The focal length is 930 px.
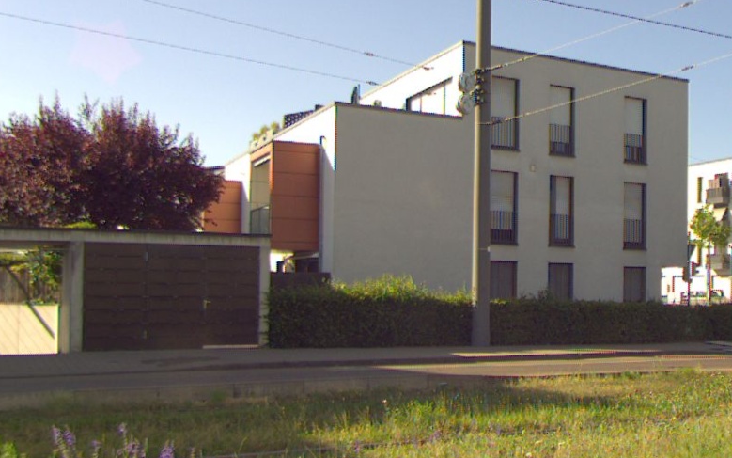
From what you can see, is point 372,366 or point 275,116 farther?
point 275,116

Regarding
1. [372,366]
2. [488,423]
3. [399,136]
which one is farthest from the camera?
[399,136]

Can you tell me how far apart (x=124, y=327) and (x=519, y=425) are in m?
14.0

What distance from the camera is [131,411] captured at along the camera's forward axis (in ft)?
34.7

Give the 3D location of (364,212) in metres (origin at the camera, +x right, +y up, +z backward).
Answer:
(0.00, 0.48, -27.63)

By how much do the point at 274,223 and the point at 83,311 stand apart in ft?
25.5

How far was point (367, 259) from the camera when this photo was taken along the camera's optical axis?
90.7ft

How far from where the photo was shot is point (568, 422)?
375 inches

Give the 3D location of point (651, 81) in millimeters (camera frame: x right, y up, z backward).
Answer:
(10293, 5129, -32475)

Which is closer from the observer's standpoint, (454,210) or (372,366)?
(372,366)

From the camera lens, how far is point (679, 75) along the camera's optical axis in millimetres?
33017

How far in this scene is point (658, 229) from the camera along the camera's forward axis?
3227 centimetres

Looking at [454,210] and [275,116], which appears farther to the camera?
[275,116]

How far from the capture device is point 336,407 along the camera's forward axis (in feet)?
34.4

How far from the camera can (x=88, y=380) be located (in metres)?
14.3

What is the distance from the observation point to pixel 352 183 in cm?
2756

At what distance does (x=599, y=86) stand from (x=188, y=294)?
16.5 metres

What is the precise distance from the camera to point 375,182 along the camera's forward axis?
27843mm

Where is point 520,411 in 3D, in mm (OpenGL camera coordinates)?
(1755, -1986, -10311)

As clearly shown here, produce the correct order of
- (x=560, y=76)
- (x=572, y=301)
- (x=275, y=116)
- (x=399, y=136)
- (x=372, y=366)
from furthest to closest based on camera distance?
(x=275, y=116) → (x=560, y=76) → (x=399, y=136) → (x=572, y=301) → (x=372, y=366)

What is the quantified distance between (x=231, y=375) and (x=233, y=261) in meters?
7.72

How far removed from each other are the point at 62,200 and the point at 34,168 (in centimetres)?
115

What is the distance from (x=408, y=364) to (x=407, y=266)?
11.4 m
